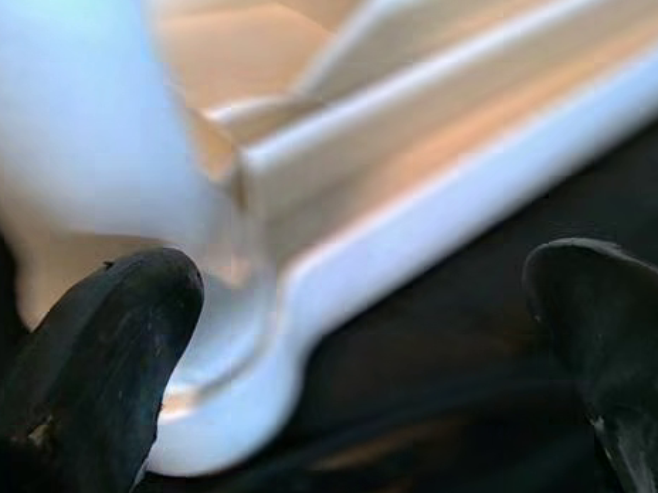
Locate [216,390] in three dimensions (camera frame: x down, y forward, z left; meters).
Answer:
(0.030, 0.121, 0.024)

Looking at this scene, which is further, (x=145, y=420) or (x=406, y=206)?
(x=406, y=206)

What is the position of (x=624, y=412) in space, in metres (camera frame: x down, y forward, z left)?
(0.022, 0.077, -0.039)

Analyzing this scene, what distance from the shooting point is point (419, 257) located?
0.512ft

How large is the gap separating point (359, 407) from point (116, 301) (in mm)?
79

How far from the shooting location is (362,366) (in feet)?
0.47

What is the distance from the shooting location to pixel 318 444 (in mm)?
134

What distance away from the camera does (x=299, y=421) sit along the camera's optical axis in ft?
0.45

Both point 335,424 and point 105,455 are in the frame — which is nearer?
point 105,455

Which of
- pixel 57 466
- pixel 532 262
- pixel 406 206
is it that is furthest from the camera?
pixel 406 206

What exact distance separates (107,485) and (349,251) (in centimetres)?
8.2

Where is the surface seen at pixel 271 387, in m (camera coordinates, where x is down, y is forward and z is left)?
(0.033, 0.135, 0.013)

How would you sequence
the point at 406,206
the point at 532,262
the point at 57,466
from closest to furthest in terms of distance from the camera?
the point at 57,466 → the point at 532,262 → the point at 406,206

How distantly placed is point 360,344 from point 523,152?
0.236ft

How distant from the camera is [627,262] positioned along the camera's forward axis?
0.270 ft

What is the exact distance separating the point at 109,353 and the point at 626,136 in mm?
185

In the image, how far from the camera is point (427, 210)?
15.0 cm

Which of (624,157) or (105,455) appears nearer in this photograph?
(105,455)

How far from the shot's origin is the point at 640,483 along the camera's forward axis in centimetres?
7.5

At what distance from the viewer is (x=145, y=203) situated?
0.10 metres

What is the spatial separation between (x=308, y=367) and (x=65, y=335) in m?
0.09

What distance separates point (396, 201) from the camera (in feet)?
0.48
